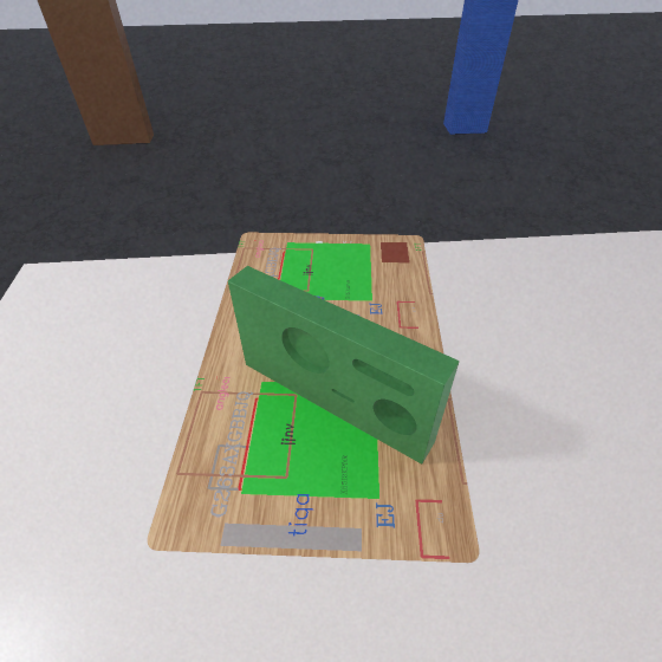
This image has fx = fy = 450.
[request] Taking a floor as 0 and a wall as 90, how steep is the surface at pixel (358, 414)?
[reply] about 90°
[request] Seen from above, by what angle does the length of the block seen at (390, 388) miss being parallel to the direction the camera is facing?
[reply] about 56°
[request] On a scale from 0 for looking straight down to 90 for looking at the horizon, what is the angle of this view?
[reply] about 44°
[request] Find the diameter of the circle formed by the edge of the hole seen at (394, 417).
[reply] about 4 centimetres
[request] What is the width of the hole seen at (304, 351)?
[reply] about 5 centimetres
